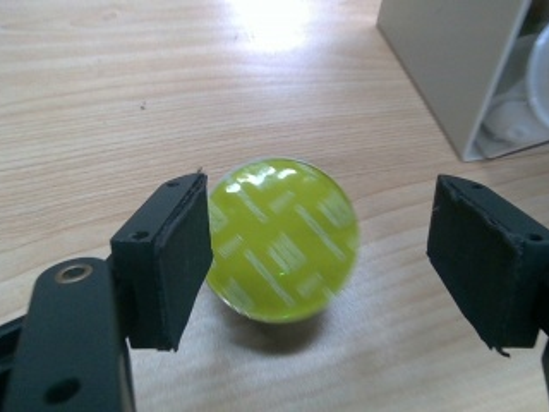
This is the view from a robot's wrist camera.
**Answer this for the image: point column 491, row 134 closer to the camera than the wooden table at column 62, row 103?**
yes

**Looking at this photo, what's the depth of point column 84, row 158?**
182 mm

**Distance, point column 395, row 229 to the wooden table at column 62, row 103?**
182 mm

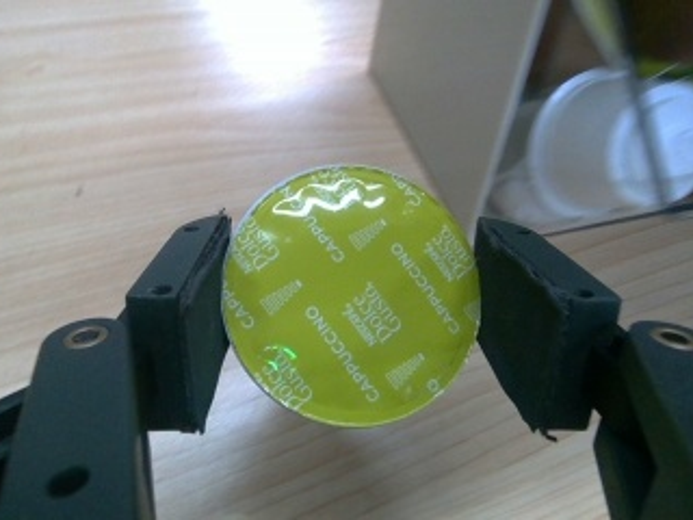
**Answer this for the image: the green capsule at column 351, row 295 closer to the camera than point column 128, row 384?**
no

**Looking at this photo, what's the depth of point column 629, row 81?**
147 mm

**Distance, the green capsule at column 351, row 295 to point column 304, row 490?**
88 mm

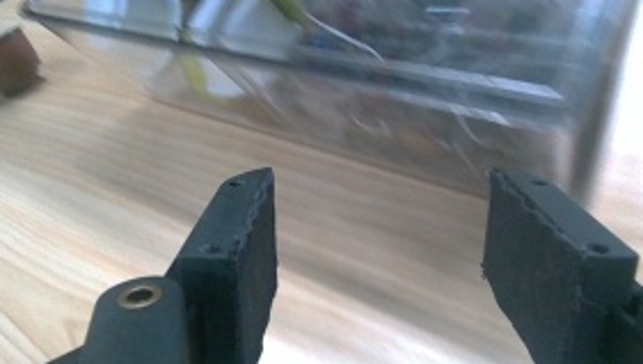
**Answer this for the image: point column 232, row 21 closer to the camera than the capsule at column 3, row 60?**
yes

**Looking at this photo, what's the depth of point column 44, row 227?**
246 mm

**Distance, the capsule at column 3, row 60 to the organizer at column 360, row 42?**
293 mm

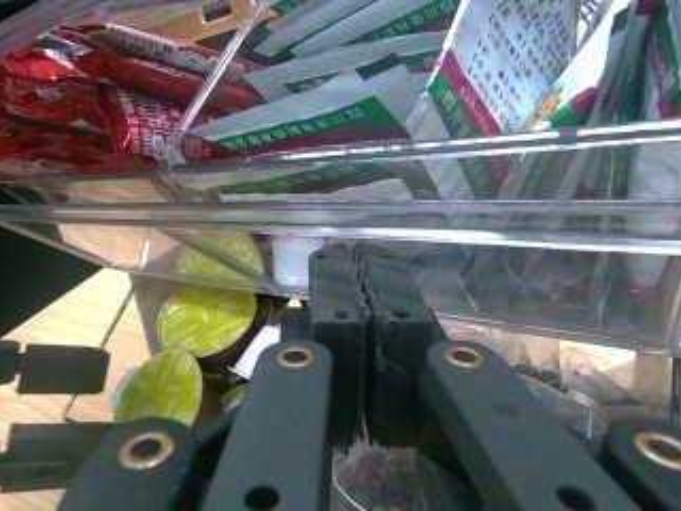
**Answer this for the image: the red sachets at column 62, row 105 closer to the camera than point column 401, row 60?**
no

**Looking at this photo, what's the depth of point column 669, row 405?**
128 mm

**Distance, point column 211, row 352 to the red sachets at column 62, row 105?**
125 mm

